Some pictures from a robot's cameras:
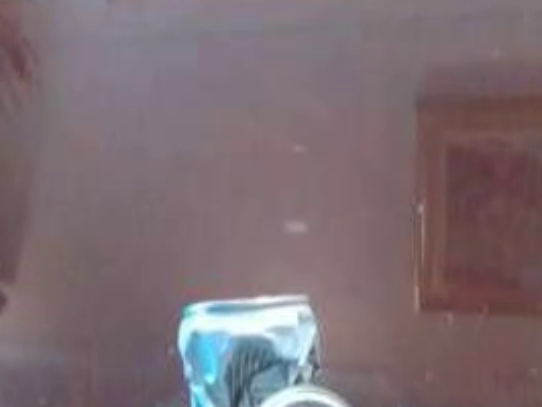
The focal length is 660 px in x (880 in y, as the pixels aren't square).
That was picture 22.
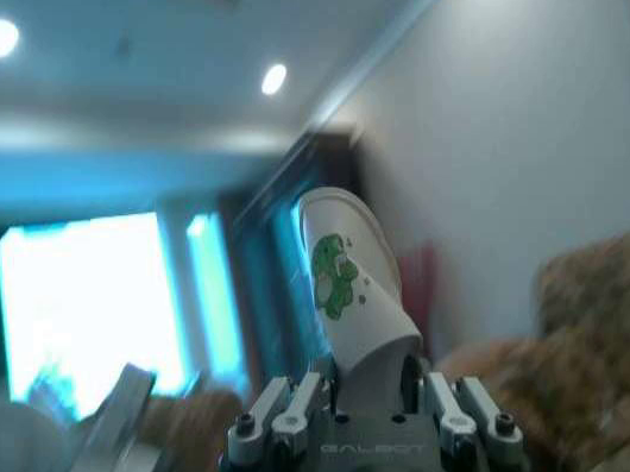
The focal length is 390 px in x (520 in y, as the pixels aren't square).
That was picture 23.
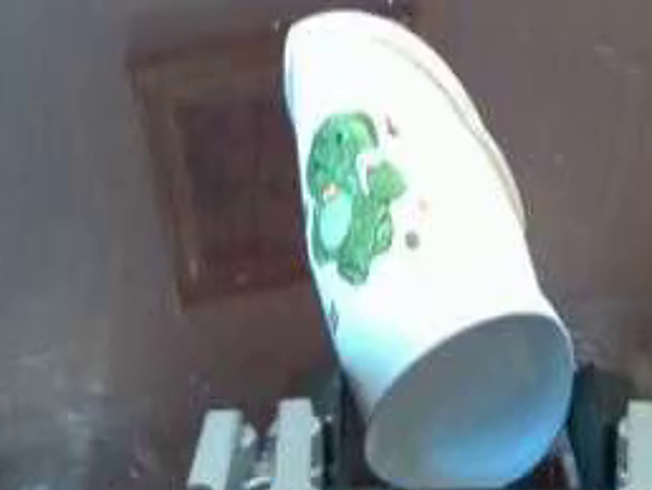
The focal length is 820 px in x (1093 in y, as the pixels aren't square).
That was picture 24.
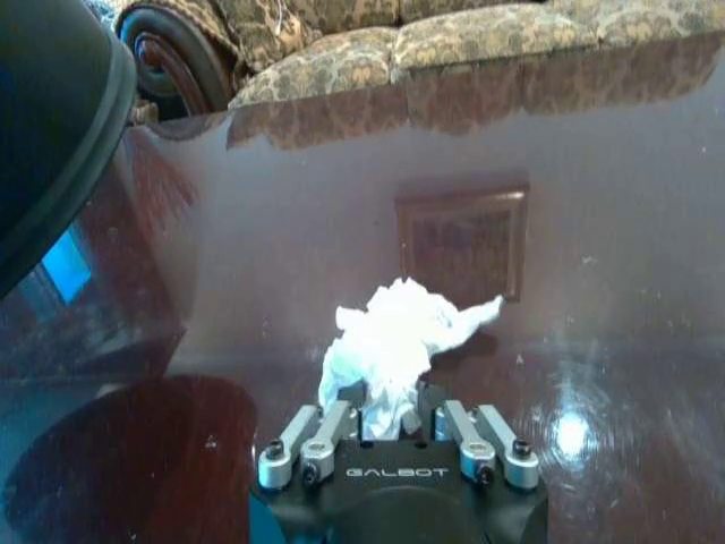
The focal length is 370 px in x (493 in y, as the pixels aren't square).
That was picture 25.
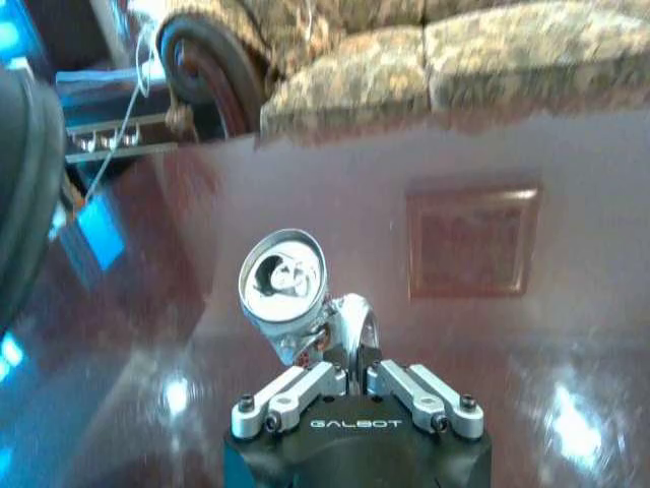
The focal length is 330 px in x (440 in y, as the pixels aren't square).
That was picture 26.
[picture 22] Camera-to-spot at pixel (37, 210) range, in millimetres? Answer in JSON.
{"result_mm": 391}

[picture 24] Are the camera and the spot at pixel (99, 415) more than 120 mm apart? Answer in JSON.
{"result": true}

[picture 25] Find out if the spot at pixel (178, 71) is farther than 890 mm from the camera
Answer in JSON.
{"result": true}

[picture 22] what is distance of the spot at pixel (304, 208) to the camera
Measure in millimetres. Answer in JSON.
{"result_mm": 363}

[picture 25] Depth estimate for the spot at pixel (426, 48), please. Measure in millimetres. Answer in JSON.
{"result_mm": 1043}

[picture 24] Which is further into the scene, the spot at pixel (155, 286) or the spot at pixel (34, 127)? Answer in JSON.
{"result": "spot at pixel (34, 127)"}

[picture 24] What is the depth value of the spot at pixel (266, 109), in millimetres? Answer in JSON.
{"result_mm": 338}

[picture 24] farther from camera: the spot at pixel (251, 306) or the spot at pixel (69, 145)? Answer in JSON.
{"result": "spot at pixel (69, 145)"}

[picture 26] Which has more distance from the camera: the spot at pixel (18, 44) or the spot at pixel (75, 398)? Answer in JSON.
{"result": "spot at pixel (18, 44)"}

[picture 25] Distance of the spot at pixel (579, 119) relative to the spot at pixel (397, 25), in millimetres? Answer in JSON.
{"result_mm": 1173}

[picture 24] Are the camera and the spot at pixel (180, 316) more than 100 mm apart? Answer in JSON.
{"result": true}

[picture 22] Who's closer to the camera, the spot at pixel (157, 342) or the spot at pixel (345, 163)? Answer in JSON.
{"result": "spot at pixel (157, 342)"}

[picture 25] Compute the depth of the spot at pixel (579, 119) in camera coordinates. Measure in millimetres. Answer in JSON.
{"result_mm": 481}

